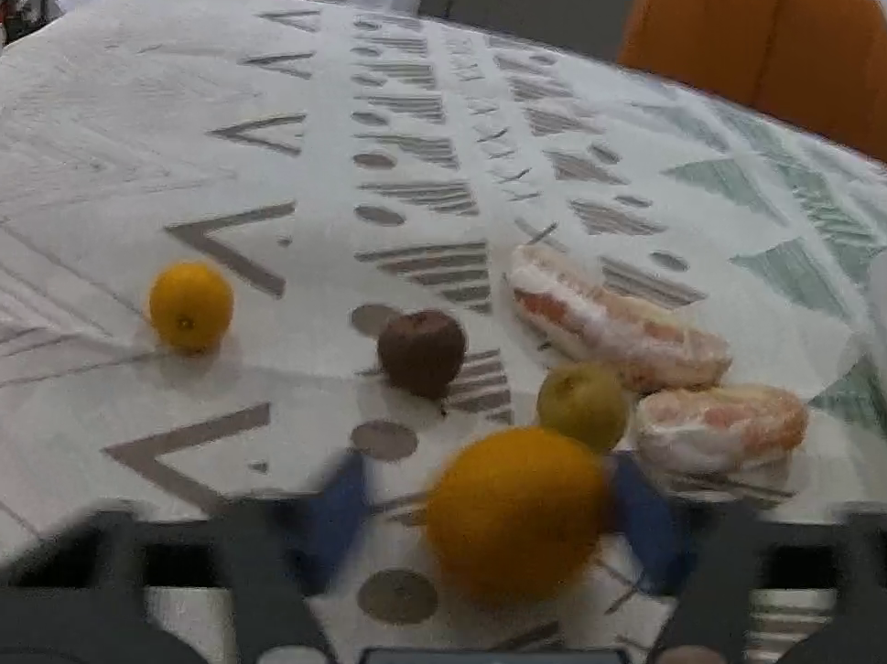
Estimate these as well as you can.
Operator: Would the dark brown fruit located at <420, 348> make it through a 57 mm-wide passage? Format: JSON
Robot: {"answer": true}
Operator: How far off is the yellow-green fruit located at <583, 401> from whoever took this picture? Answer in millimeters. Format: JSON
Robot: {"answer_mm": 184}
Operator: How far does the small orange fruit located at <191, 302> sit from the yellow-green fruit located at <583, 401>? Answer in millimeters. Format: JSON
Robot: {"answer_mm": 111}
